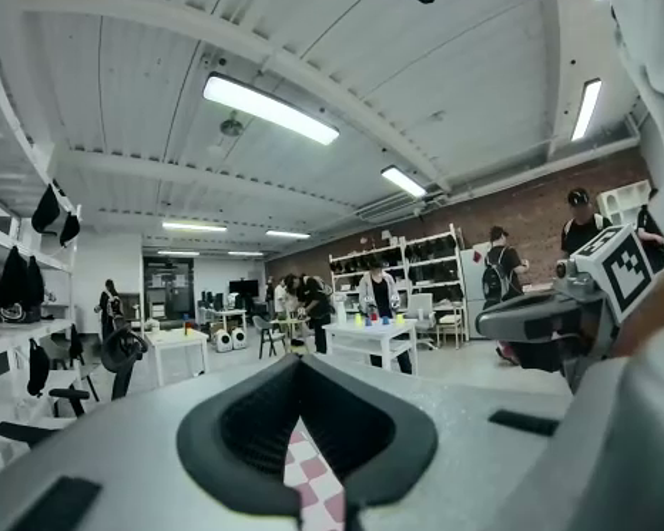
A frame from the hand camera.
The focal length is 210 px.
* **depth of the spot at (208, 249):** 458.4 cm
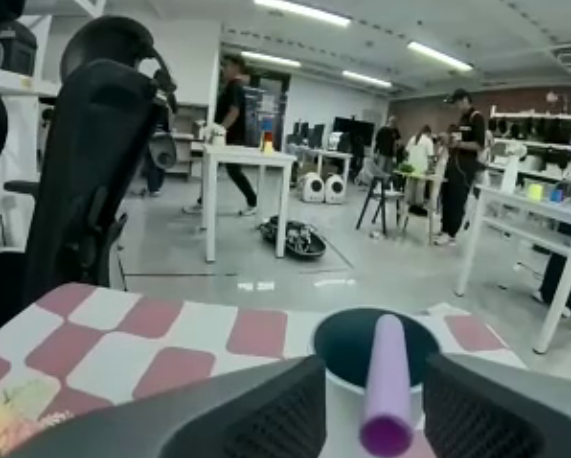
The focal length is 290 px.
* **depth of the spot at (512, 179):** 147.7 cm
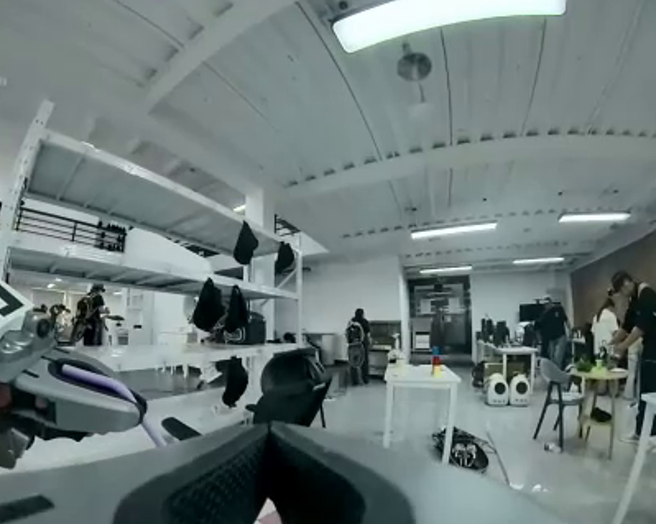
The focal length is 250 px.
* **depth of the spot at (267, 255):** 224.6 cm
